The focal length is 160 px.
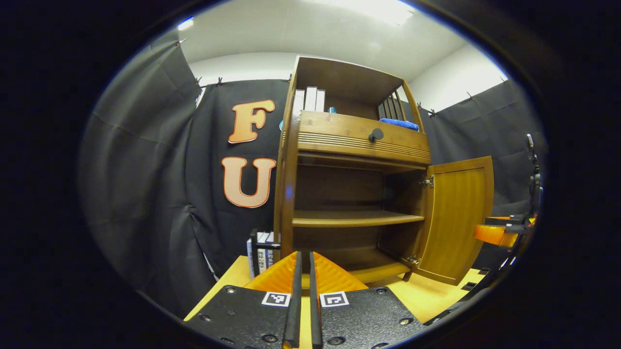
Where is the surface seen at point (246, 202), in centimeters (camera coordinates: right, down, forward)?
(-36.2, 16.7, 84.9)

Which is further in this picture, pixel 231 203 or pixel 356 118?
pixel 231 203

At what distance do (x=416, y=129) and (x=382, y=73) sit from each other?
0.398 meters

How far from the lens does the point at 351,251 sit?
31.47 inches

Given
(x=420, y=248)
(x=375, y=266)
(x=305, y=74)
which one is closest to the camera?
(x=420, y=248)

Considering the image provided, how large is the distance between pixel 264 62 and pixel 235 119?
36.91 inches

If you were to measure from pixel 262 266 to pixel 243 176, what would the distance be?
563mm

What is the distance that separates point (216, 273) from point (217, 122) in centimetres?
124.7

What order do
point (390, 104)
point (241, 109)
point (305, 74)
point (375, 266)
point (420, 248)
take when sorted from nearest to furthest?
1. point (420, 248)
2. point (375, 266)
3. point (305, 74)
4. point (390, 104)
5. point (241, 109)

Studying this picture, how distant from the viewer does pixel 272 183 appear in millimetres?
862

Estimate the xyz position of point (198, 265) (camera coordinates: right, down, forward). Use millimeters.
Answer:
(-716, 653, 661)

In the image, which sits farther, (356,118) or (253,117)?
(253,117)

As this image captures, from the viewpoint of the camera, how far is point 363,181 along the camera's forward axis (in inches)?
31.46

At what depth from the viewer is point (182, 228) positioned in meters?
0.639

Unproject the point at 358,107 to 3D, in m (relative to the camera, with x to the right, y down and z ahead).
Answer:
(0.329, -0.517, 0.891)

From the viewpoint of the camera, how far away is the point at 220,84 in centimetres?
87.5

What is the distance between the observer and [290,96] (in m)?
0.483

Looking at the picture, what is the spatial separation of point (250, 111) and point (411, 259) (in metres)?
1.272

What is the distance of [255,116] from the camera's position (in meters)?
0.867

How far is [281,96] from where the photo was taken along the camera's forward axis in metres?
0.910

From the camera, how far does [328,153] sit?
0.454 metres

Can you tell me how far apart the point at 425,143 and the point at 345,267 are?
2.330 ft
